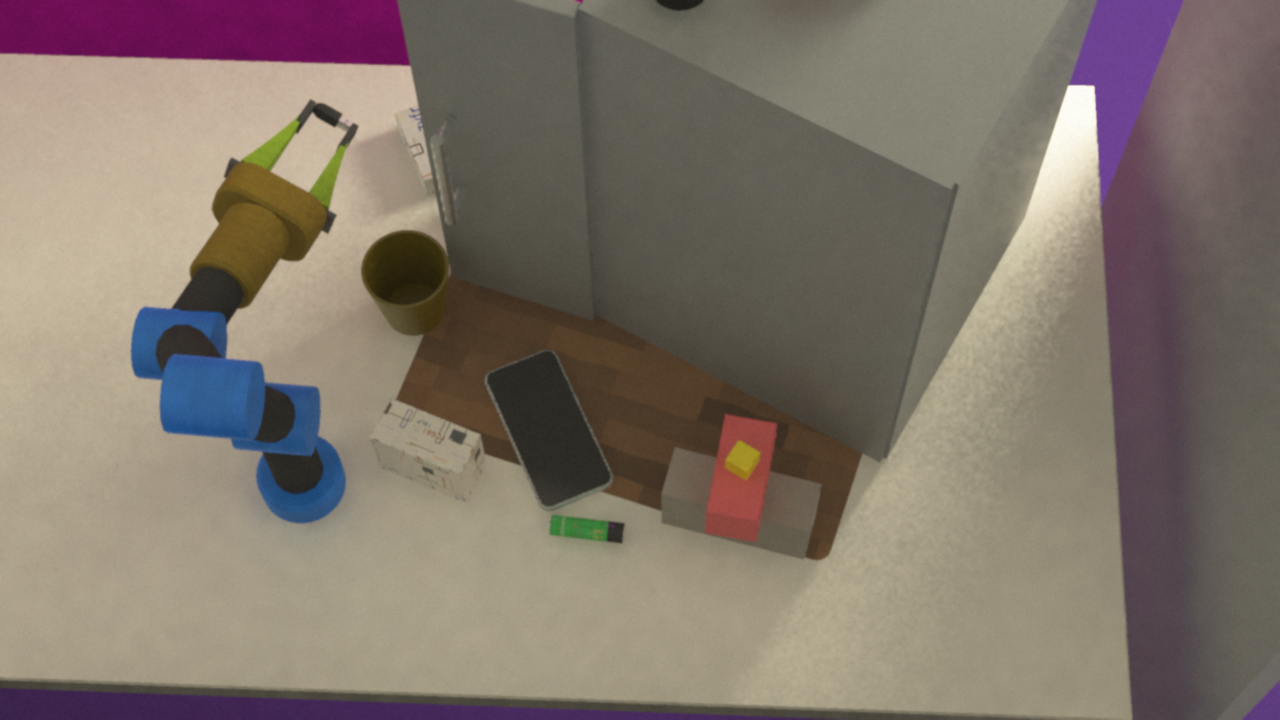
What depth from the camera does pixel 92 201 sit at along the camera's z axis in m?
1.989

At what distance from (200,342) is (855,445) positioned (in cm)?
60.5

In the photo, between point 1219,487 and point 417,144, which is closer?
point 1219,487

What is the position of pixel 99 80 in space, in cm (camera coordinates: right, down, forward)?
(-53.2, -27.5, 204.7)

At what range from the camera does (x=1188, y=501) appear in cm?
183.6

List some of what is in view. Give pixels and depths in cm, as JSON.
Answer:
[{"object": "plug", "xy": [331, 116], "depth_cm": 184.4}, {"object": "block", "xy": [742, 460], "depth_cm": 171.5}]

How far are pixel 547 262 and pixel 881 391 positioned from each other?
1.065ft

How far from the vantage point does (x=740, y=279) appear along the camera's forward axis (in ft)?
5.609

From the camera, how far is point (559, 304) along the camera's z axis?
192.2 centimetres

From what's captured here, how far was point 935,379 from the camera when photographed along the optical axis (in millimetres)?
1904

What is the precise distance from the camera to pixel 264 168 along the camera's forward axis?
1758 mm

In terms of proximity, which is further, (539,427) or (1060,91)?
(539,427)

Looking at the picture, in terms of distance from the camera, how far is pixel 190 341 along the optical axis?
5.214 ft

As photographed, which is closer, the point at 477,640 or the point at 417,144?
the point at 477,640

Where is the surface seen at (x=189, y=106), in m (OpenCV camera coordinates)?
(-0.440, -0.248, 2.033)

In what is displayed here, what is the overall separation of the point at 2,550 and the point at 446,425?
412 millimetres

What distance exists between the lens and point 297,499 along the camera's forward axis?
1.822 meters

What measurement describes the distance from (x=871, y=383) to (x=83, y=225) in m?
0.775
